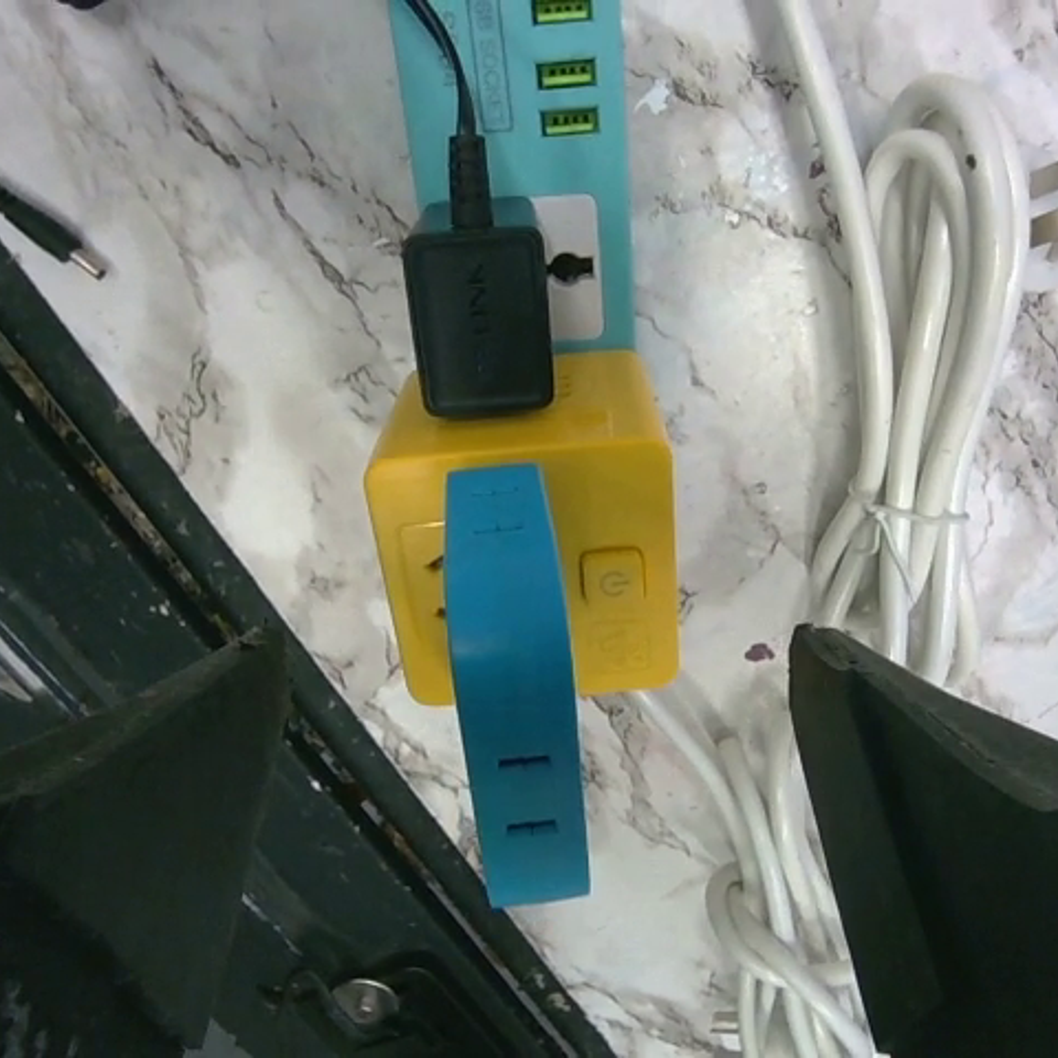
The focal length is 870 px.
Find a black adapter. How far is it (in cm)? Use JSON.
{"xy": [474, 281], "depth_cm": 15.7}
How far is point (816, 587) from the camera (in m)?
0.271
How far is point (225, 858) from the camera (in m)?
0.121
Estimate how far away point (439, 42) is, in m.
0.182
